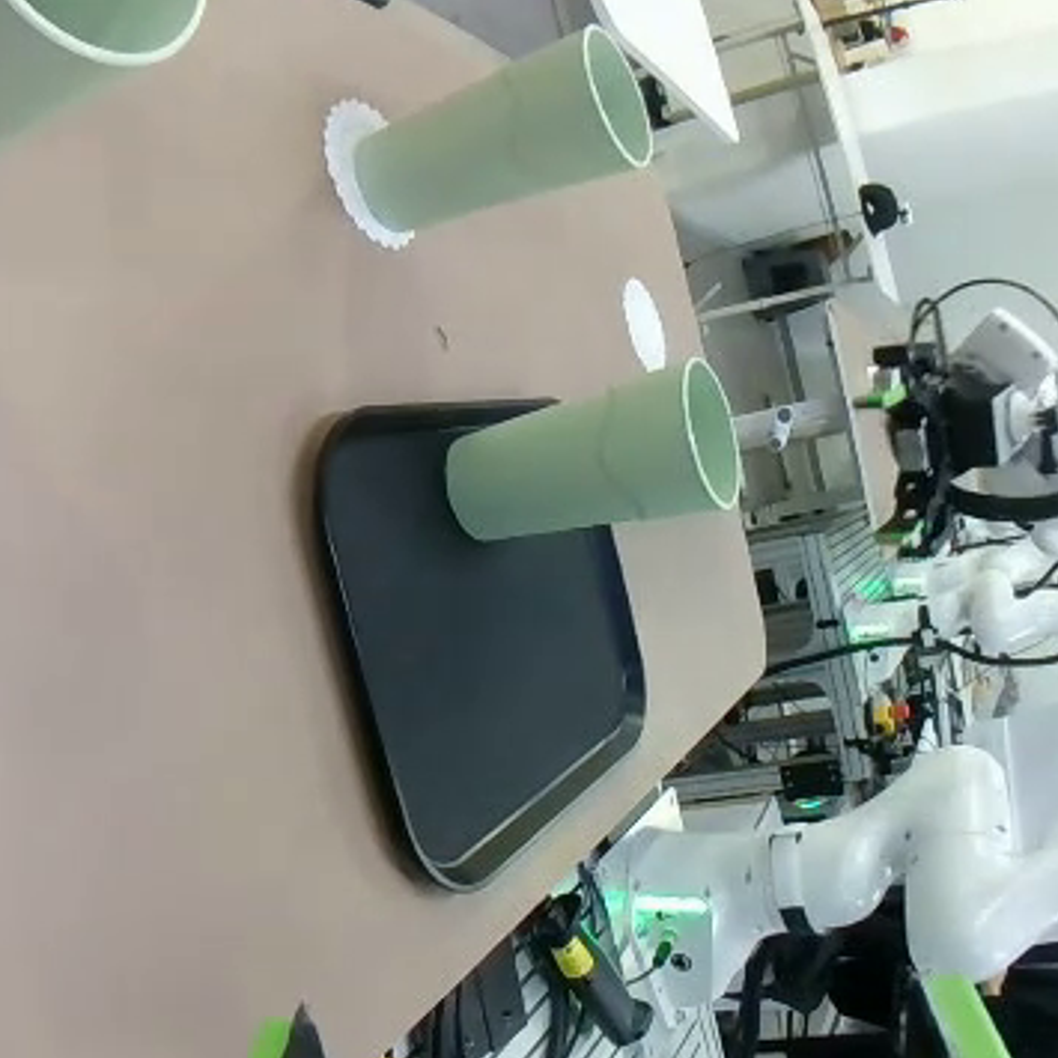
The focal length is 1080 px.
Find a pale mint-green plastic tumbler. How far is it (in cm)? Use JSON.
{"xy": [639, 454], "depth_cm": 56.3}
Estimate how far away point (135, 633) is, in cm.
39.6
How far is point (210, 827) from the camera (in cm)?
41.8
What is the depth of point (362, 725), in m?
0.522
